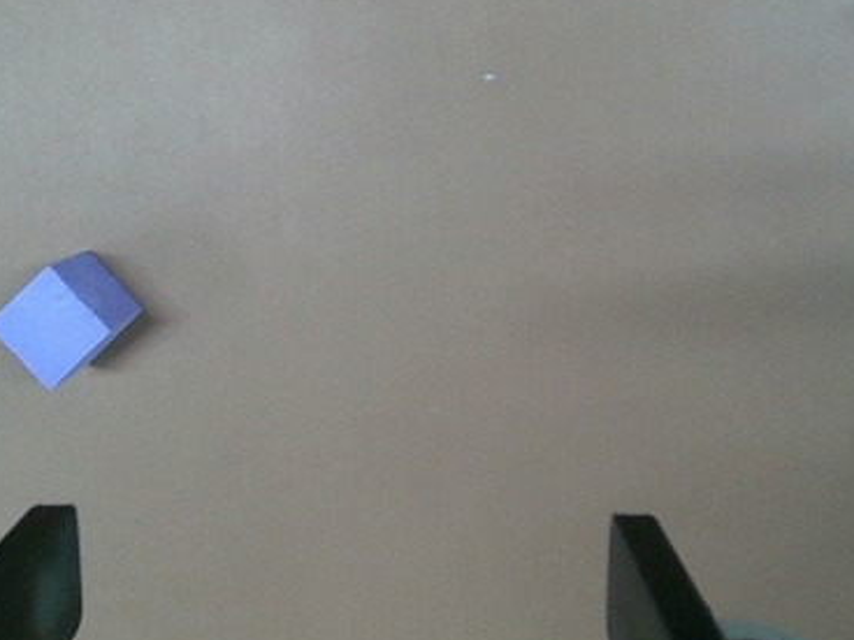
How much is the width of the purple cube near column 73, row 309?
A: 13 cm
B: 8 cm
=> B
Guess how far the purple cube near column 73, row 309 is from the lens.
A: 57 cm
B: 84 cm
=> A
